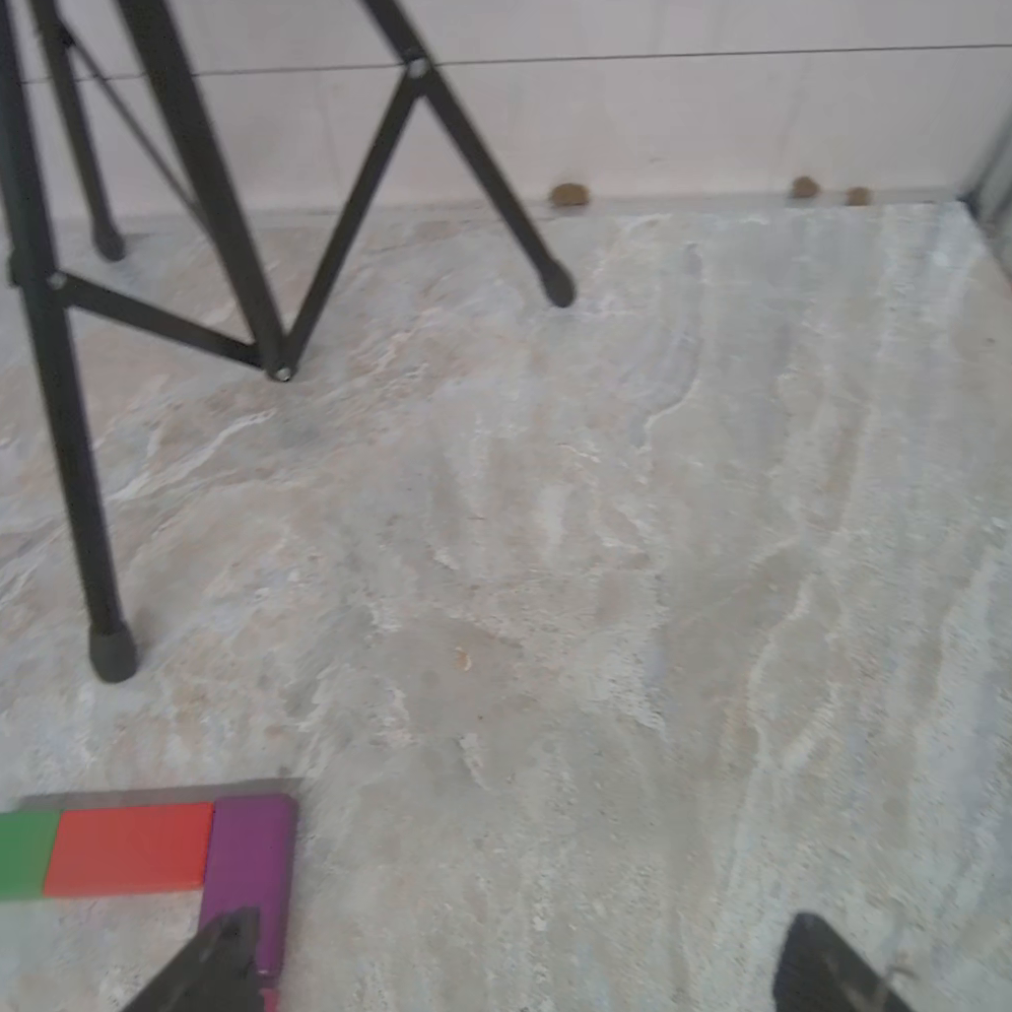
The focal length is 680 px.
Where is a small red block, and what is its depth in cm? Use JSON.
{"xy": [117, 849], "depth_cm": 26.0}
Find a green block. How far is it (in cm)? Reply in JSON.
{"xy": [15, 835], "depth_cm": 26.3}
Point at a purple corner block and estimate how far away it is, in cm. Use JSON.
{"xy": [252, 839], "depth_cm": 26.3}
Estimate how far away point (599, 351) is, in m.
0.409
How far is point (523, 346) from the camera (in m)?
0.412
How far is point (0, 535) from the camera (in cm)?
35.0
